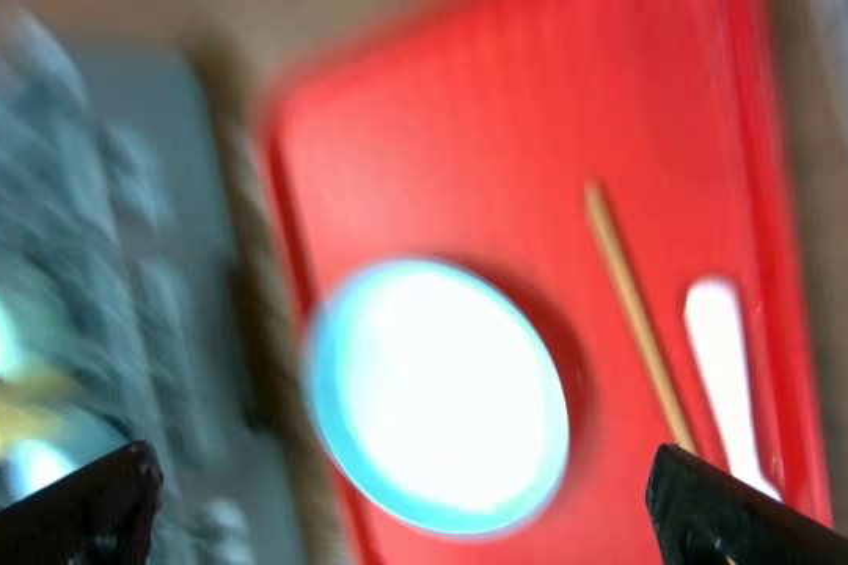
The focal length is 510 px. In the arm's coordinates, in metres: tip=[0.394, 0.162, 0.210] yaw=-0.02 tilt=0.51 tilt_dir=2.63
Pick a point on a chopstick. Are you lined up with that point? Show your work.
Chopstick: pixel (599, 214)
Going straight down, the gripper lands at: (578, 276)
Gap right in the picture ≈ 0.008 m
Gap up in the picture ≈ 0.035 m
Picture right, in the arm's axes = (cos(yaw), sin(yaw)) = (cos(-0.02), sin(-0.02)) = (1.000, -0.020)
Picture up, in the arm's axes = (-sin(yaw), cos(yaw)) = (0.020, 1.000)
Move = gap right * picture right + gap up * picture up = 0.008 * (1.000, -0.020) + 0.035 * (0.020, 1.000) = (0.009, 0.035) m
Goal = tip + move = (0.394, 0.162) + (0.009, 0.035) = (0.403, 0.197) m
Distance to move = sqrt(0.009^2 + 0.035^2) = 0.036 m
Lined up (within 0.02 m)? 0.036 >= 0.02, so no
